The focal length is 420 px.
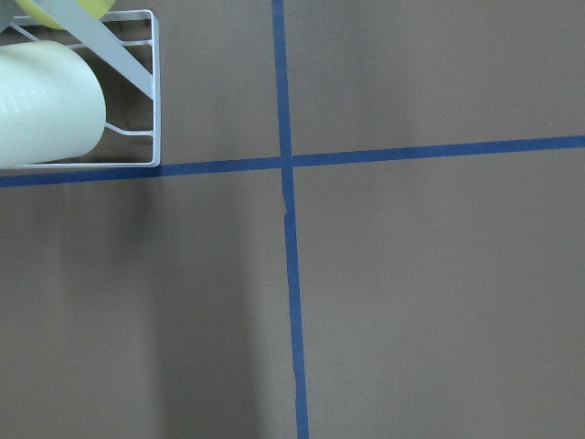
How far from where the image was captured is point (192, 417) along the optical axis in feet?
1.199

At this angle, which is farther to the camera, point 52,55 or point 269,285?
point 269,285

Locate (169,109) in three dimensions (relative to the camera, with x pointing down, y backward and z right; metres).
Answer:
(-0.095, -0.367, -0.108)

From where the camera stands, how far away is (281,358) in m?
0.364

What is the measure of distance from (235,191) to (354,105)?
126 mm

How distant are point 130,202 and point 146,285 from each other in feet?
0.242

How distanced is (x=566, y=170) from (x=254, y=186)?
0.869ft

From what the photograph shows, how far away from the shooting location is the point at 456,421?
1.178ft

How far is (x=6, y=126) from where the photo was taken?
0.218 metres

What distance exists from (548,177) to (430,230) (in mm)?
109

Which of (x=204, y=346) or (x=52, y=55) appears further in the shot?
(x=204, y=346)

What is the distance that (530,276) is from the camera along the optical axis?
358mm

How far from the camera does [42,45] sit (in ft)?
0.844

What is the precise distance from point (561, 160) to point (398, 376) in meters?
0.229

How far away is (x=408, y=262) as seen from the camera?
0.361m

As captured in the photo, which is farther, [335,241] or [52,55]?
[335,241]

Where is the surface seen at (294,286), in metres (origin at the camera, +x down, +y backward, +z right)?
(0.059, -0.364, 0.001)

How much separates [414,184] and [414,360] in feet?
0.494

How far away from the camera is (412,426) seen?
0.360 m

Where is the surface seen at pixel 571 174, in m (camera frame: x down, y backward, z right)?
(-0.037, -0.357, 0.235)

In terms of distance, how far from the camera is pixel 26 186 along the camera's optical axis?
1.216 ft
